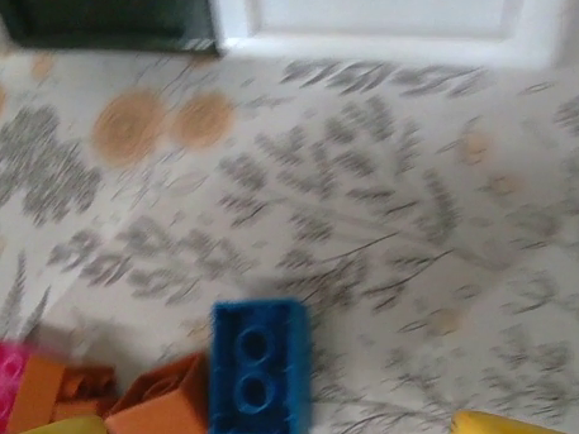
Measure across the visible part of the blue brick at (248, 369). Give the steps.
True span: about 3.6 cm
Edge pixels: (210, 369), (311, 369)
Span in pixels = 311 - 210 = 101 px
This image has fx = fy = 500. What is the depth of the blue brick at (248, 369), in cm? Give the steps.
Distance from the camera = focal length * true span / span in pixels = 500 * 3.6 / 101 = 17.8 cm
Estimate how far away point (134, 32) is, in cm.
21.3
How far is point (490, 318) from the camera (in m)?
0.17
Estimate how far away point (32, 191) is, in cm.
25.8
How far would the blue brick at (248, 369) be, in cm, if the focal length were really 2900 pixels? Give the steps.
Distance from the camera = focal length * true span / span in pixels = 2900 * 3.6 / 101 = 103.4 cm
